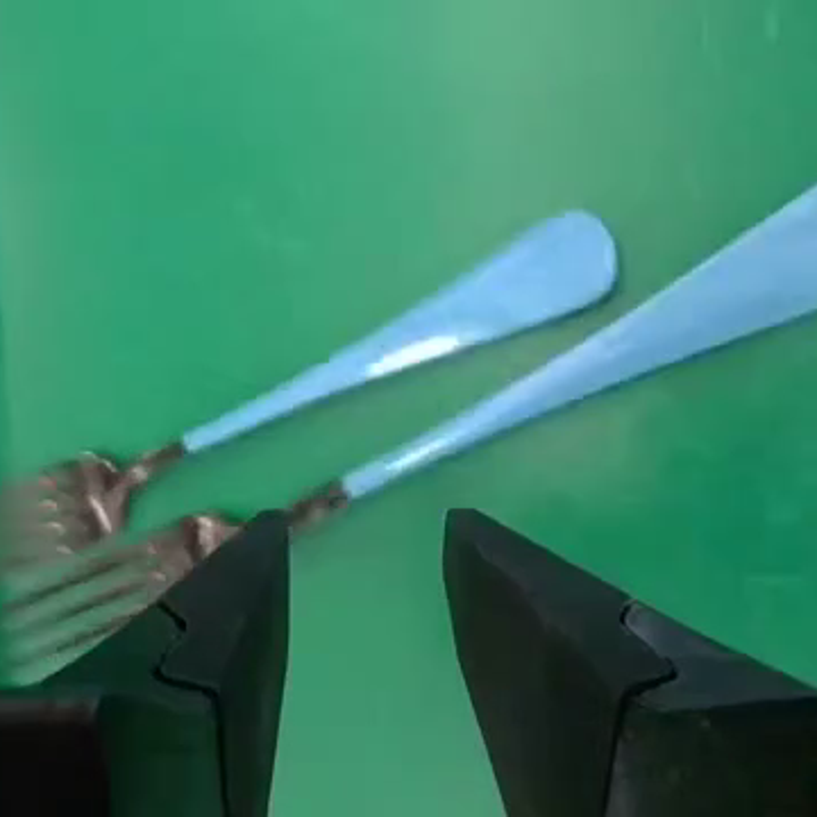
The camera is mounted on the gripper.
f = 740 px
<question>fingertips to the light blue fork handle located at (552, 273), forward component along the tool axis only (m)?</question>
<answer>0.034 m from the fingertips.</answer>
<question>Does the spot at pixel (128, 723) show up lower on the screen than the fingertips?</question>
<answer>Yes.</answer>
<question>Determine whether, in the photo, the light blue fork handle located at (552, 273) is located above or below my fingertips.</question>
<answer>The light blue fork handle located at (552, 273) appears above the fingertips in the photo.</answer>
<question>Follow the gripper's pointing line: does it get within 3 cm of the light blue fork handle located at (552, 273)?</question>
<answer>No</answer>
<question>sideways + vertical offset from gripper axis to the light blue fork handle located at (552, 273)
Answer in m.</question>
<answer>It's 0.034 m to the right and 0.035 m up.</answer>
